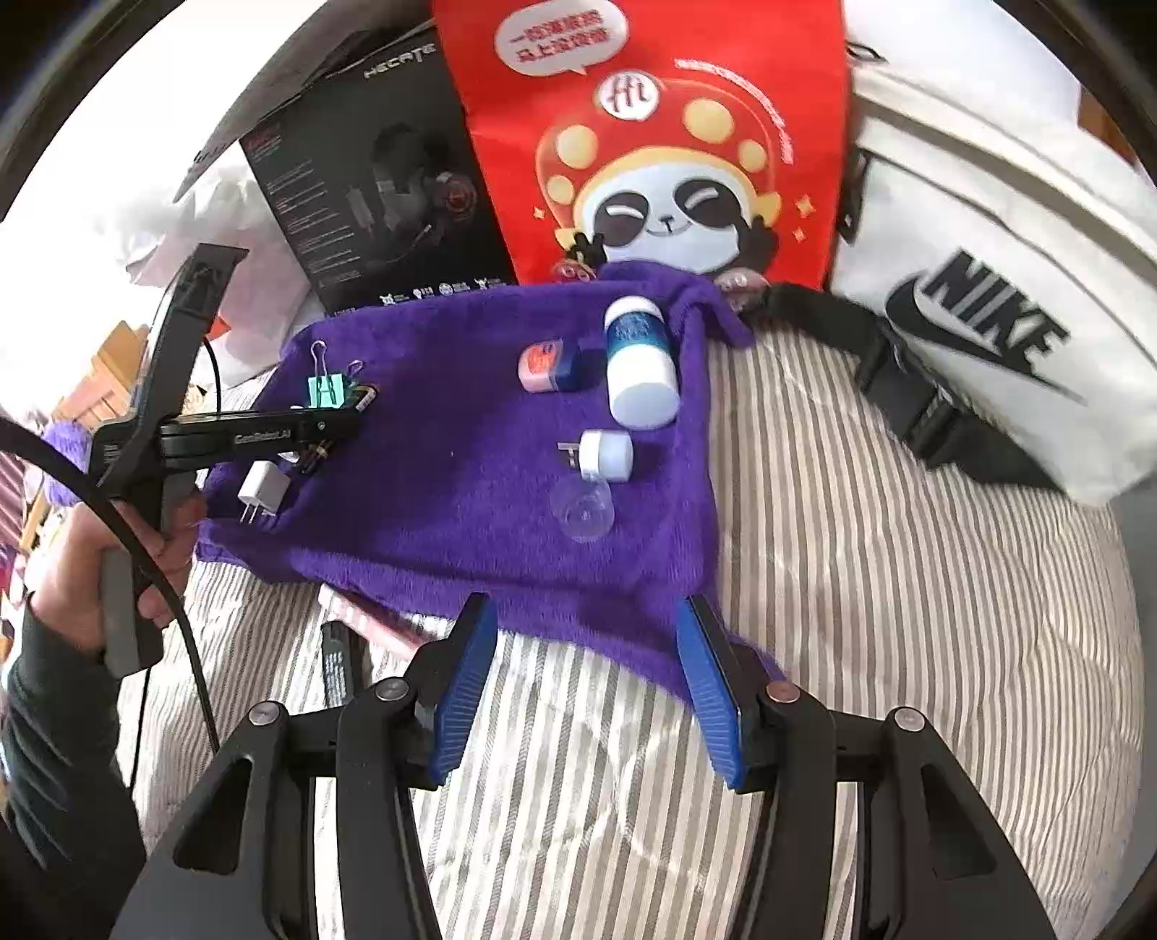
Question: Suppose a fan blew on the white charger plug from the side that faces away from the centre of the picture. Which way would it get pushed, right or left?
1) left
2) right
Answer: 2

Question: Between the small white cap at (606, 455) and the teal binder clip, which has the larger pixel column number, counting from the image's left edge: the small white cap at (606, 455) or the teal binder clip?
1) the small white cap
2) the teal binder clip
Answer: 1

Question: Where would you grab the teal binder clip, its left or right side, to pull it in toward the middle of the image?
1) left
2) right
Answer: 2

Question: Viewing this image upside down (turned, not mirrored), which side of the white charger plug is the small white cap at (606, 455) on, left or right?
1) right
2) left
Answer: 2

